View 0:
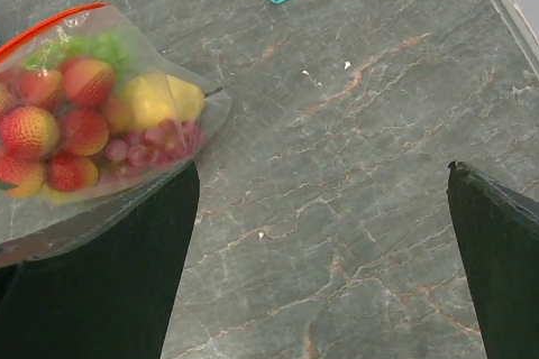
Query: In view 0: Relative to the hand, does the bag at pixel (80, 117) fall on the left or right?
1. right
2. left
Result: 2
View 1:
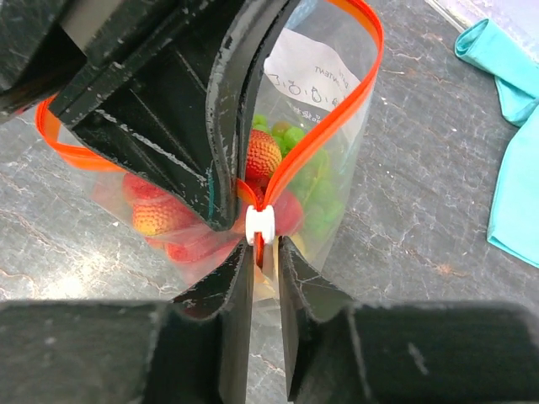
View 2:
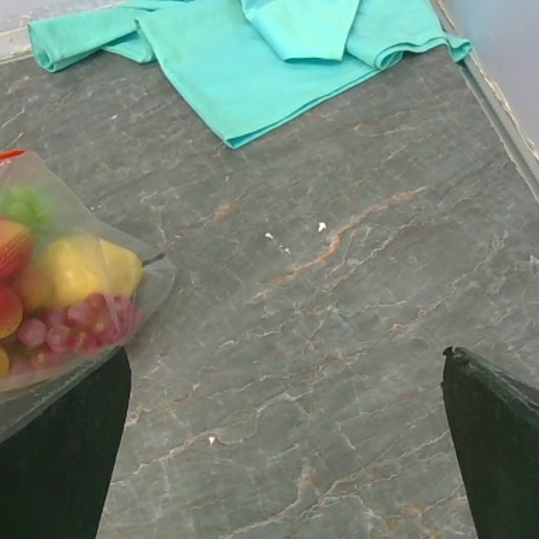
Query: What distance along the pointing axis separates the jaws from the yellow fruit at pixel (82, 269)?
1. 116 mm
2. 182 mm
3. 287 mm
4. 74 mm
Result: 2
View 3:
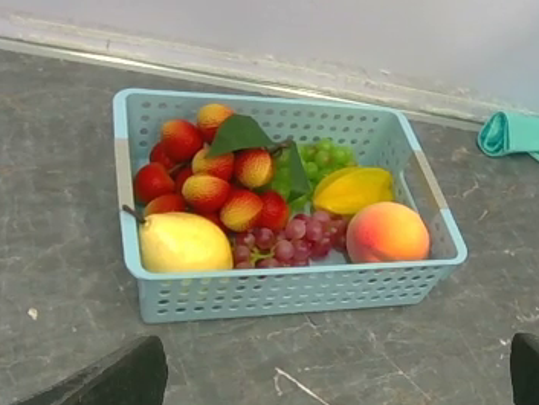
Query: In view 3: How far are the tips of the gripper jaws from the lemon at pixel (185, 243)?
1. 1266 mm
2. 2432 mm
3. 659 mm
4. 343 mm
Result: 4
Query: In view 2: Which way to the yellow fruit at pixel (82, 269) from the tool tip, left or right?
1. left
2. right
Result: 1
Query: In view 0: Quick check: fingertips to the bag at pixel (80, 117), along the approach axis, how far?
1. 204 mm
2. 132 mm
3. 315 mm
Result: 2
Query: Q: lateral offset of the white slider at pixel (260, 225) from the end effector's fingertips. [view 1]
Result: Left: 2 mm.
